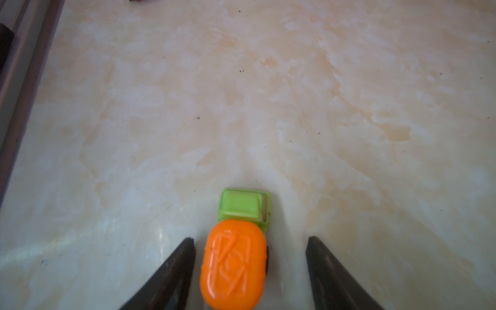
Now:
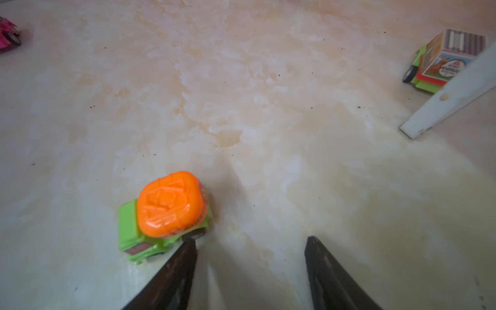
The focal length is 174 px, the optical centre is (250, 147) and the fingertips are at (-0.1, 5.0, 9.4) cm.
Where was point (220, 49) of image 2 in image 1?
[365, 33]
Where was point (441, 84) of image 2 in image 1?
out of view
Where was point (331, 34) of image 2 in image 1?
[495, 36]
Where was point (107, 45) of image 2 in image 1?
[241, 9]
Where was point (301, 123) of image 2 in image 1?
[477, 132]
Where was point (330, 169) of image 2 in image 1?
out of view
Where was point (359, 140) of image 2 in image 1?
out of view
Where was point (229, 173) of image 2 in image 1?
[405, 169]
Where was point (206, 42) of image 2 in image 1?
[347, 22]
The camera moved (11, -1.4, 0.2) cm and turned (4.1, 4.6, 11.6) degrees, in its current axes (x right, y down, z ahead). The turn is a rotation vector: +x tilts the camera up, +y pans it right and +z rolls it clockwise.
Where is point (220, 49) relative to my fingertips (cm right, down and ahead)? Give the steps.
Same point in image 1: (365, 33)
Lens distortion: small
Without the rotation = (365, 33) rotated by (-4.1, -4.6, -11.6) degrees = (320, 37)
Disparity in x = 320 - 220 = 100 px
Pixels from centre = 320 - 250 = 70 px
Depth = (focal length * move right - pixels from centre * move ahead) / disparity = (174 * 11 - 70 * 0.2) / 100 = (1914 - 14) / 100 = 1900 / 100 = 19.0 cm
Right of the camera ≈ -3.3 cm
Down from the camera ≈ -10.1 cm
From the fingertips = (right, down, depth) - fingertips = (-3.3, -10.1, 19.0) - (-0.1, 5.0, 9.4) = (-3.2, -15.1, 9.6) cm
Between the fingers? no
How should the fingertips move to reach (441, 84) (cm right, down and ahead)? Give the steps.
Same point in image 1: out of view, so can't triangulate
Depth by eye ≈ 13.2 cm
Right of the camera ≈ 14.5 cm
Down from the camera ≈ -4.5 cm
From the fingertips = (right, down, depth) - fingertips = (14.5, -4.5, 13.2) - (-0.1, 5.0, 9.4) = (14.6, -9.5, 3.8) cm
Between the fingers? no
